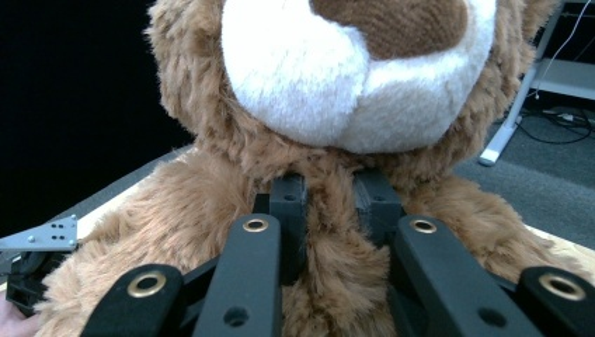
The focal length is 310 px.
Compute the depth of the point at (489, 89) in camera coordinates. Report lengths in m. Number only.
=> 0.094
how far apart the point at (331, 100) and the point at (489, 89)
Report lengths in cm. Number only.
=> 5.2
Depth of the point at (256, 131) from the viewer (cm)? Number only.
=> 9.6
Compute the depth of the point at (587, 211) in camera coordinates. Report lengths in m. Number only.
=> 1.161
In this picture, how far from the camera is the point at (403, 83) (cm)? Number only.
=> 8.2
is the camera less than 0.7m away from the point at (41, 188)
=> No
